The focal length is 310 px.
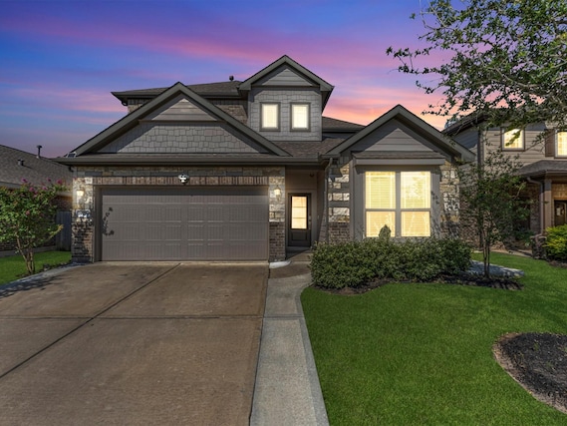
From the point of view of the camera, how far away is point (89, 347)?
14.2 feet

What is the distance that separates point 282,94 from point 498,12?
999 cm

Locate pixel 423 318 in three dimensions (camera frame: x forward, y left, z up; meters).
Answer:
(5.25, -2.36, -1.78)

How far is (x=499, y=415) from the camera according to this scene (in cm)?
287

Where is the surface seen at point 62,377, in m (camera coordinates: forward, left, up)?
(3.59, 2.54, -1.88)

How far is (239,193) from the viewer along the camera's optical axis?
10.9m

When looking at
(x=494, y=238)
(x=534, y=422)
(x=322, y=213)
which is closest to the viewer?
(x=534, y=422)

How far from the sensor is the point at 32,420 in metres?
2.90

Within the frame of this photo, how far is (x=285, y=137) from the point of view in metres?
13.2

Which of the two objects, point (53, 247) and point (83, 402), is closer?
point (83, 402)

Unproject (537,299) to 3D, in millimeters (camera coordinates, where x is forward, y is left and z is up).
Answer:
(6314, -5169, -1759)

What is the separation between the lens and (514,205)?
7.29 metres

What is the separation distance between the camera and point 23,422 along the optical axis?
9.43 feet

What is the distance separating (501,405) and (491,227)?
17.8ft

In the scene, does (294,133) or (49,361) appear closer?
(49,361)

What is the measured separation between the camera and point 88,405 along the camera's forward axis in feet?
10.2

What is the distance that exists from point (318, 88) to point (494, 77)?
978 centimetres

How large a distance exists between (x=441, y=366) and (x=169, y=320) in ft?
13.6

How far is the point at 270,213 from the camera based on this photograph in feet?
35.1

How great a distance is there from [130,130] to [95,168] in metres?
1.74

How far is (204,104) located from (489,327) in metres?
9.97

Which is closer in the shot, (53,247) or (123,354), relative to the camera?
(123,354)

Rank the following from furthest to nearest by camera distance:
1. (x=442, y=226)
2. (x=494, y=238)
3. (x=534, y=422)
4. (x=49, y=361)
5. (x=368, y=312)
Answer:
1. (x=442, y=226)
2. (x=494, y=238)
3. (x=368, y=312)
4. (x=49, y=361)
5. (x=534, y=422)
